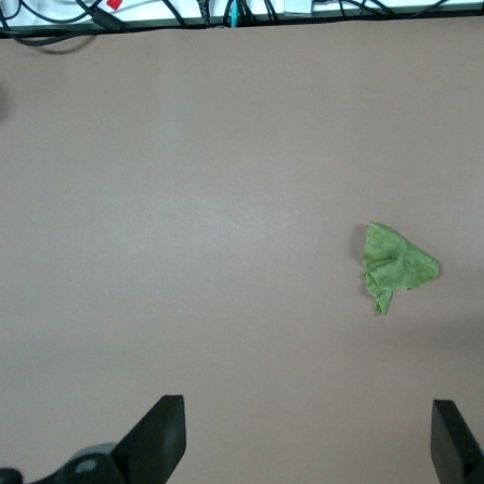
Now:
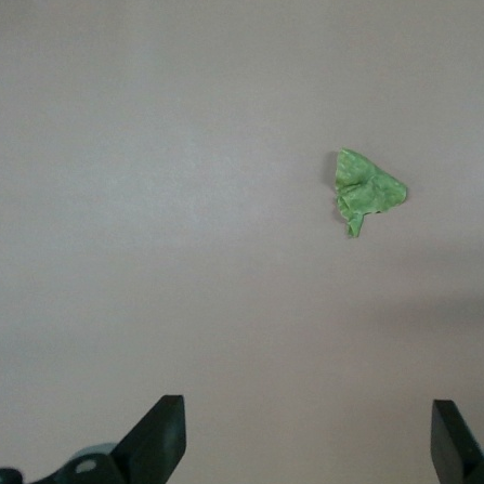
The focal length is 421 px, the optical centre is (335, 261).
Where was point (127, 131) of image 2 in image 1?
[149, 199]
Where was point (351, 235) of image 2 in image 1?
[379, 312]
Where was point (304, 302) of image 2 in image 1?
[327, 382]
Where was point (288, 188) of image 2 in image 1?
[313, 261]
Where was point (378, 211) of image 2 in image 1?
[408, 288]
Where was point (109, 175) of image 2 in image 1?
[129, 244]
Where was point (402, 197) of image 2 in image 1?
[434, 274]
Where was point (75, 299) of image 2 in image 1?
[86, 371]
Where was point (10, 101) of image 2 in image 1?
[37, 168]
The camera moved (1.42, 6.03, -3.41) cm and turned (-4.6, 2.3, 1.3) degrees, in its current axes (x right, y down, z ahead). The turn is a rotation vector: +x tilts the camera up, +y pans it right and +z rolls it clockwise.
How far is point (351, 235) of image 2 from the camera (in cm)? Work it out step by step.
In image 1: (379, 312)
Lens distortion: small
With the camera's turn undone = (379, 312) rotated by (4.6, -2.3, -1.3) degrees = (362, 277)
Disparity in y = 277 - 235 = 42 px
Pixels from centre = 277 - 261 = 16 px
Depth = (focal length * move down - pixels from centre * move ahead) / disparity = (421 * 6.03 - 16 * (-3.41)) / 42 = (2538.63 - (-54.56)) / 42 = 2593.19 / 42 = 61.7 cm
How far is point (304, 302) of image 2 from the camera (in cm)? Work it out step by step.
In image 1: (327, 382)
Lens distortion: small
With the camera's turn undone = (327, 382) rotated by (4.6, -2.3, -1.3) degrees = (313, 347)
Disparity in y = 347 - 302 = 45 px
Pixels from centre = 347 - 261 = 86 px
Depth = (focal length * move down - pixels from centre * move ahead) / disparity = (421 * 6.03 - 86 * (-3.41)) / 45 = (2538.63 - (-293.26)) / 45 = 2831.89 / 45 = 62.9 cm
